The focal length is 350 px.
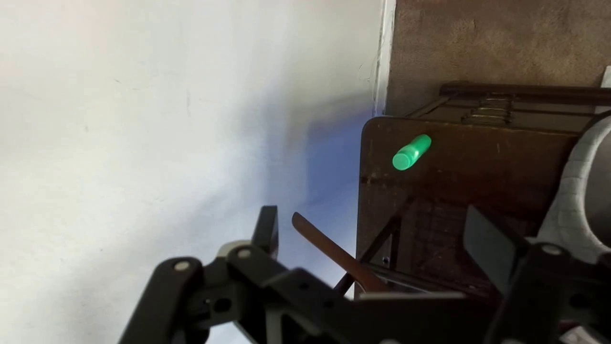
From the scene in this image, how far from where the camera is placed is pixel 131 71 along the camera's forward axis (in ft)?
1.489

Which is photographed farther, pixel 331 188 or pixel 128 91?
pixel 331 188

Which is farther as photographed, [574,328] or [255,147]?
[255,147]

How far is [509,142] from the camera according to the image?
0.454 meters

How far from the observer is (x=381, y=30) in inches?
46.05

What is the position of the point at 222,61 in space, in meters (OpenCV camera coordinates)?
(-0.143, -0.190, 0.590)

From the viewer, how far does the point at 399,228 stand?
57.3cm

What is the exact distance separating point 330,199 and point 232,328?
0.461m

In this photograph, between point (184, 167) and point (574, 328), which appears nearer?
point (574, 328)

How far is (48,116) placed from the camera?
0.382 metres

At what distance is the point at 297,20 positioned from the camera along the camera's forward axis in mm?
753

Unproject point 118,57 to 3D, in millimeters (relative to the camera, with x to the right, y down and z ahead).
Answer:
(-235, -145, 435)

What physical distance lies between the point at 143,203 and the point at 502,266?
490 mm

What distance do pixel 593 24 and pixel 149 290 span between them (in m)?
1.264

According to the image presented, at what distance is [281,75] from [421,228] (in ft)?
1.383

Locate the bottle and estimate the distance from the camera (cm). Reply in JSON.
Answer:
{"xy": [412, 152], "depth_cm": 44.1}

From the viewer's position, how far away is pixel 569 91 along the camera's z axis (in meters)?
0.934

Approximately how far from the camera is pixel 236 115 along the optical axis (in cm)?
64.5
